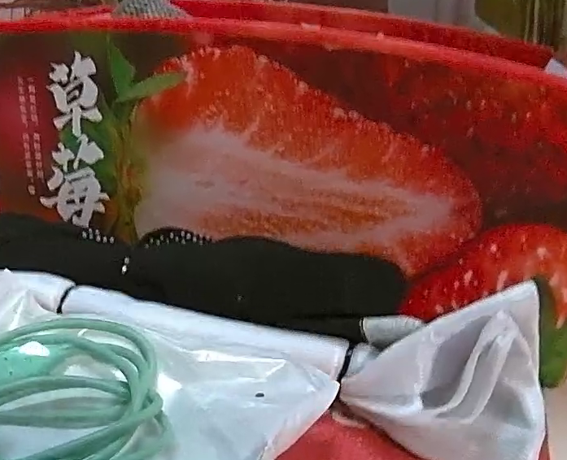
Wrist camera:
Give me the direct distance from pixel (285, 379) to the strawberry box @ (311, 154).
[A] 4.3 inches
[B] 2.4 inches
A
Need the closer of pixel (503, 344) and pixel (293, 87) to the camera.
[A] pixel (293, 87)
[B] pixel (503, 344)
B
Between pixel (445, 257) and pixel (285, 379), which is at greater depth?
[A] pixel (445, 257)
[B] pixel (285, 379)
A
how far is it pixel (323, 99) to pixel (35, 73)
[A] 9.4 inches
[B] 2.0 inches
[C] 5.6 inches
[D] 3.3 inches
C
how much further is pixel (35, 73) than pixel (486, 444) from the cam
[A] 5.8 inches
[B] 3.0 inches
B
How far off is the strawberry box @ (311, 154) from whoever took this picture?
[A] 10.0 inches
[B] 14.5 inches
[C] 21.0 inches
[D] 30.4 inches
A
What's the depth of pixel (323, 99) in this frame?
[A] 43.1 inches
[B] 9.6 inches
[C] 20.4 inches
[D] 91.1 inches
B
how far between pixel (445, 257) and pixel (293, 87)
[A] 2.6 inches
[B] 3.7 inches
B
